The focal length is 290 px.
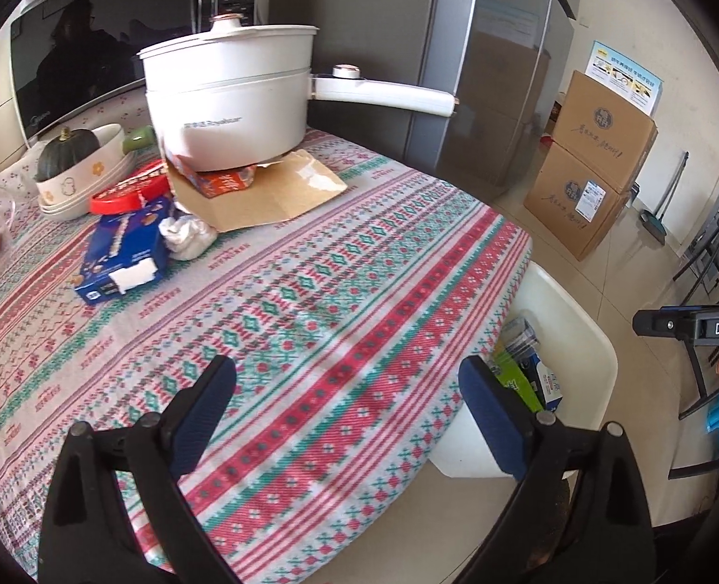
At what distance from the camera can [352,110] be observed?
0.506m

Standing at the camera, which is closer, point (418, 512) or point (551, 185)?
point (418, 512)

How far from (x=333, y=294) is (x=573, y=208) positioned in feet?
3.277

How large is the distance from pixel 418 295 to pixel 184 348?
17.6 cm

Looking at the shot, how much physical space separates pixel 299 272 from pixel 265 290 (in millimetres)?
31

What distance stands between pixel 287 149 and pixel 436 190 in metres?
0.193

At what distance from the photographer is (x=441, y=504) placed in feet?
1.198

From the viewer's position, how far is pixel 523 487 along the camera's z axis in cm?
4.4

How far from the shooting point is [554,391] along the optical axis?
330 mm

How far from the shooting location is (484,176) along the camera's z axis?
2.144ft

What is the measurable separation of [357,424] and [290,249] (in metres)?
0.150

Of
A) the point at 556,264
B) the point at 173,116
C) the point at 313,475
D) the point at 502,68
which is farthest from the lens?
the point at 556,264

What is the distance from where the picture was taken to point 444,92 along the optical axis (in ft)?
1.078

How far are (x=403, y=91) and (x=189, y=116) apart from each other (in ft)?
0.887

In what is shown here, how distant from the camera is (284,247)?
236mm

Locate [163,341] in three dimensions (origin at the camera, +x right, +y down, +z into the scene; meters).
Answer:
(-0.138, 0.036, 0.166)

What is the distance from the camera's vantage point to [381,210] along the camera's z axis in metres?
0.284

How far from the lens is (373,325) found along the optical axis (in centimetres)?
19.8

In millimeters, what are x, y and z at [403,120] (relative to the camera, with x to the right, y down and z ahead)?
(83, -307, 445)

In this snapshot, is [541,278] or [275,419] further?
[541,278]

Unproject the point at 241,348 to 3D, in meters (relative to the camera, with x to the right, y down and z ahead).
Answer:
(-0.076, 0.037, 0.173)

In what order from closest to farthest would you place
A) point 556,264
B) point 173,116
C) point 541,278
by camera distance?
point 173,116
point 541,278
point 556,264

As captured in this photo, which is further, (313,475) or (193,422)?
(313,475)
